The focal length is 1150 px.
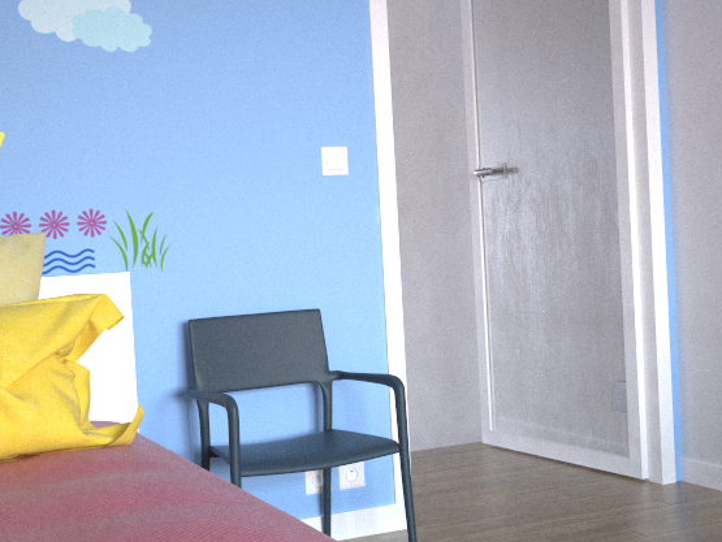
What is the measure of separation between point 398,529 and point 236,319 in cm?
82

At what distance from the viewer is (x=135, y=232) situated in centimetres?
306

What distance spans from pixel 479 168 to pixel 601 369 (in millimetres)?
1007

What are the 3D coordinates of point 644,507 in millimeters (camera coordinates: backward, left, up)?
(-3495, -860, -718)

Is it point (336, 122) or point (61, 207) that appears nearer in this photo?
point (61, 207)

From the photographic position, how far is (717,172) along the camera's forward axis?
3603 millimetres

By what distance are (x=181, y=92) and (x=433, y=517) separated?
147 cm

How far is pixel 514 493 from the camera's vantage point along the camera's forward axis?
377cm

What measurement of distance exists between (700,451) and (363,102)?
1.59 meters

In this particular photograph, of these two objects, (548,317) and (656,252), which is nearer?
(656,252)

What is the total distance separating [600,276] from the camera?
3981 mm

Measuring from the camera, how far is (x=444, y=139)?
5156 millimetres

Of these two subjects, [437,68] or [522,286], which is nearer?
[522,286]

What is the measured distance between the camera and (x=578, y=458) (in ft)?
13.5

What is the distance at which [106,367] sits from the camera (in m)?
2.94

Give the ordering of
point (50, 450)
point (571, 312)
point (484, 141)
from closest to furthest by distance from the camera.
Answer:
point (50, 450), point (571, 312), point (484, 141)

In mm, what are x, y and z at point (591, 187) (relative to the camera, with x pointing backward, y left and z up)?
(-3993, -797, 288)

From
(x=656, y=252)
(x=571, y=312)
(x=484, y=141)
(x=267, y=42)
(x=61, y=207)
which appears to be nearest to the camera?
(x=61, y=207)

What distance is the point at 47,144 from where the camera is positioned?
2.96 meters

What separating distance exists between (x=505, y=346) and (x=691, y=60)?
4.45ft

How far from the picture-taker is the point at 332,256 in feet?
10.8

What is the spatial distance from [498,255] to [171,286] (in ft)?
5.74

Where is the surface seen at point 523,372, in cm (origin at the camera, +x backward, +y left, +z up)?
(-440, -62, -39)
